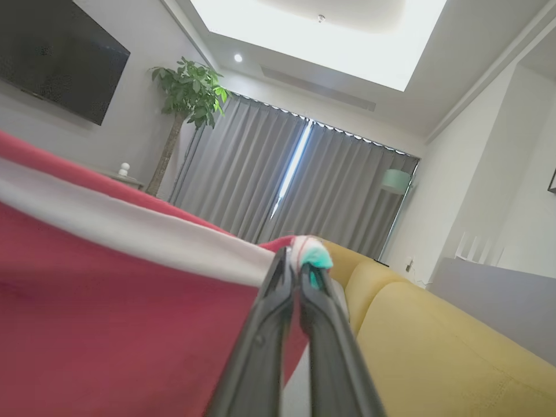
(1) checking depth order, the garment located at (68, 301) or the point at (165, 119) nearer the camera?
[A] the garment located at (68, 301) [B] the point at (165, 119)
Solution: [A]
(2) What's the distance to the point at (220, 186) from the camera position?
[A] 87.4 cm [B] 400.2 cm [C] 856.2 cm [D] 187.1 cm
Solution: [B]
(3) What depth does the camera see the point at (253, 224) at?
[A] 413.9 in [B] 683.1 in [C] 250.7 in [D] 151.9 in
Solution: [D]
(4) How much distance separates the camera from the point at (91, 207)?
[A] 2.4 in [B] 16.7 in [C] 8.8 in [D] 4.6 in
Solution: [D]
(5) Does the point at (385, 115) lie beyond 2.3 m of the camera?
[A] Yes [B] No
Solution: [A]
